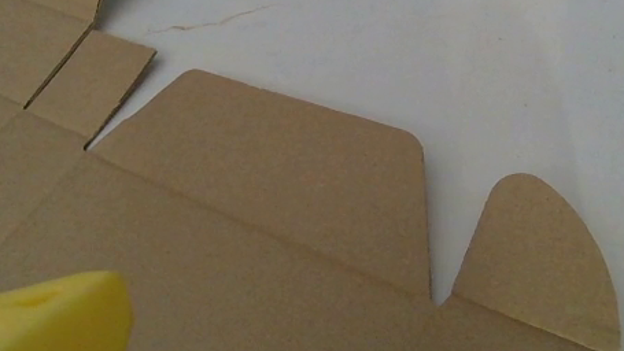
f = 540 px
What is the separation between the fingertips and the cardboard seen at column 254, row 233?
Around 10.2 centimeters, I'd say.
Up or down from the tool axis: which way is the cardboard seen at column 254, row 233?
It's down in the gripper's frame.
